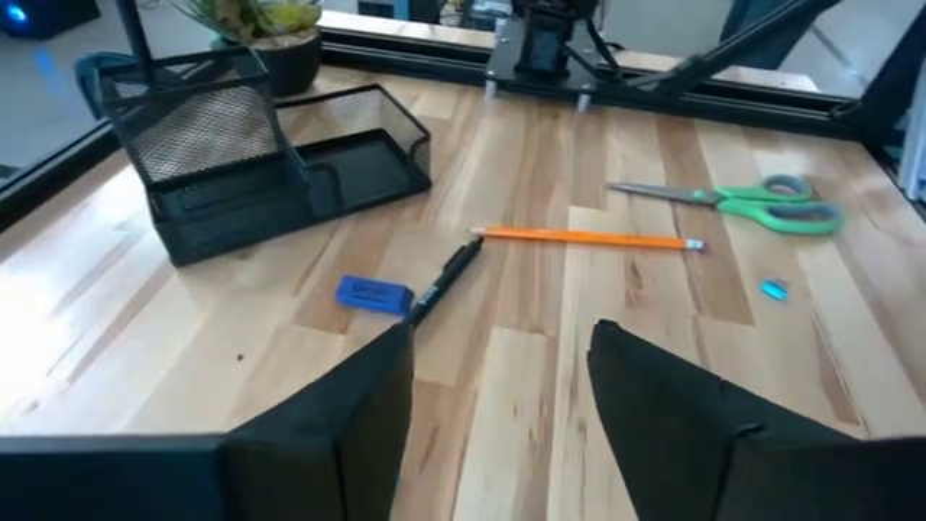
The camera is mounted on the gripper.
If you had to nudge the blue eraser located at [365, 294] into the gripper's reach, which direction, left or right, in the camera frame would you nudge it? Right.
Which gripper side, left or right, should face away from the blue eraser for a sideways push, as the camera sees it? Right.
